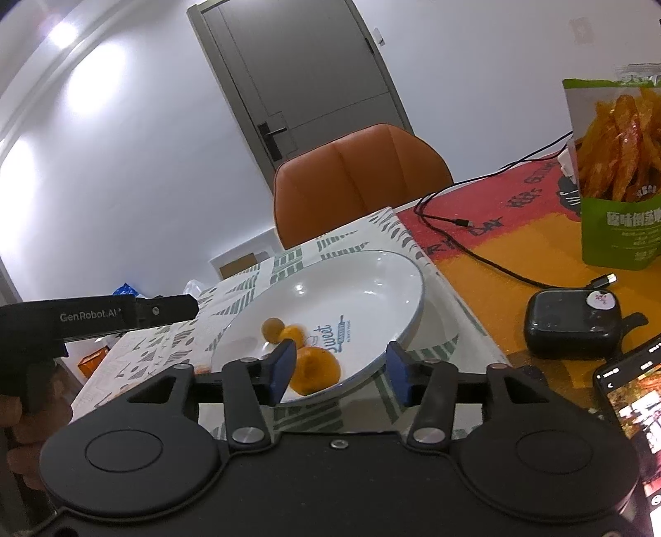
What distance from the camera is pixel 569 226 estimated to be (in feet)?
0.912

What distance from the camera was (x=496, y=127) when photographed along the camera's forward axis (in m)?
0.845

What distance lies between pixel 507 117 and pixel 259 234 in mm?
1446

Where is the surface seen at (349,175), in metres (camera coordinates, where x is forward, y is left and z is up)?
(0.813, -0.026, 0.264)

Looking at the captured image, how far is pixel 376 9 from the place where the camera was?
1.097 metres

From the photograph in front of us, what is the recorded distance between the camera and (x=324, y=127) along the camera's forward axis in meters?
1.579

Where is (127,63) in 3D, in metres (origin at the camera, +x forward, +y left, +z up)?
(1.243, 1.330, 1.312)

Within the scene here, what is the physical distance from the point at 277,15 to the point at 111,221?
166.1 centimetres

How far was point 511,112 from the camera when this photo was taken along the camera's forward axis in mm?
727

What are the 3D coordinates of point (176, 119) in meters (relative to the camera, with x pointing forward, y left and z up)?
(1.454, 0.955, 0.894)

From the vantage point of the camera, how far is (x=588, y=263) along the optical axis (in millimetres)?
213

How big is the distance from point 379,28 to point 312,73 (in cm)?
45.5

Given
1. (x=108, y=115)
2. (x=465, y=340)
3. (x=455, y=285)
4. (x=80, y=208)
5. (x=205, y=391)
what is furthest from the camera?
(x=80, y=208)

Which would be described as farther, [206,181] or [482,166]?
[206,181]

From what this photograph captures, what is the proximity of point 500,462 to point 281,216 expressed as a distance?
73.6 cm

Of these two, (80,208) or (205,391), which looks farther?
(80,208)

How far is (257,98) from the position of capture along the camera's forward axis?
1474mm

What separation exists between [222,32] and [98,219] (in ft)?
4.741

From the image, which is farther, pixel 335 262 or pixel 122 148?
pixel 122 148

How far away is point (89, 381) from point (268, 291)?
0.482 meters

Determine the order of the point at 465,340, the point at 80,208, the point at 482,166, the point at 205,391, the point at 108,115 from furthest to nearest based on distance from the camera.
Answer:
the point at 80,208 → the point at 108,115 → the point at 482,166 → the point at 465,340 → the point at 205,391

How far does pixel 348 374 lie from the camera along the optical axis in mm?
229

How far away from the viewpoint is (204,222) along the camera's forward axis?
1718mm
